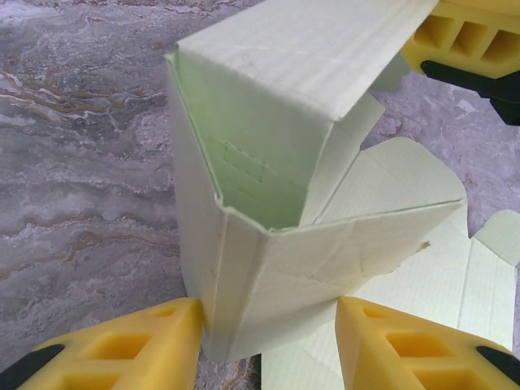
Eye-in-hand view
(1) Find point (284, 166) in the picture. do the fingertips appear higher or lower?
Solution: Lower.
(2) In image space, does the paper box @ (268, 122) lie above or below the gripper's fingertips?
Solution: Above.
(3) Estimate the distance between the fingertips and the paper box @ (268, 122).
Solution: 59 millimeters.
